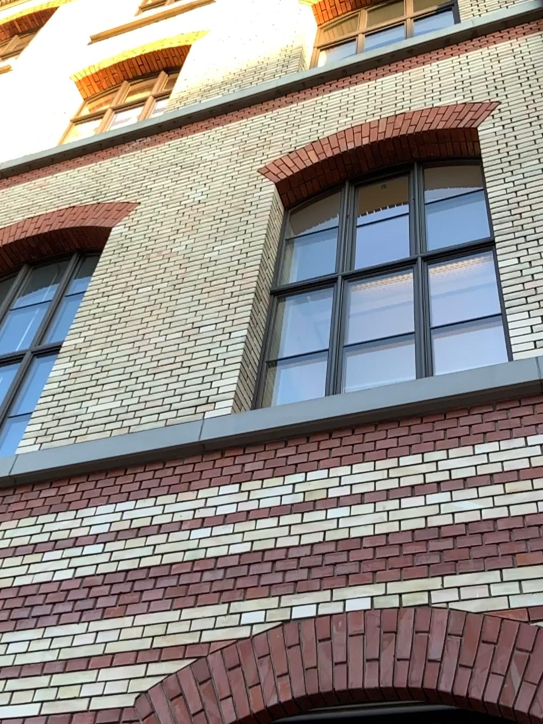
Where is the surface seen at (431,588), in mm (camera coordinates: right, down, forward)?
(716, 1017, 3694)

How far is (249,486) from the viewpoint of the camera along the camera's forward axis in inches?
180

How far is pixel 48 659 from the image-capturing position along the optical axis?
4136 mm

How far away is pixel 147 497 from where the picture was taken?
15.8ft

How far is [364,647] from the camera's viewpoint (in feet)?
11.7

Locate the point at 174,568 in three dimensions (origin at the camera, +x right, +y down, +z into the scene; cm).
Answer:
(-50, 107, 432)

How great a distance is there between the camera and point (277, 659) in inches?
145

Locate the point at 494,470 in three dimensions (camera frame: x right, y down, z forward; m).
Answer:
(1.09, 0.53, 4.06)

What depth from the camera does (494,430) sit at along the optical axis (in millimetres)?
4255

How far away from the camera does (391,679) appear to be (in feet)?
11.3

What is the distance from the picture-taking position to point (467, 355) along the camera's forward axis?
15.8 feet

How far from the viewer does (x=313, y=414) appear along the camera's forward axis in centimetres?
474
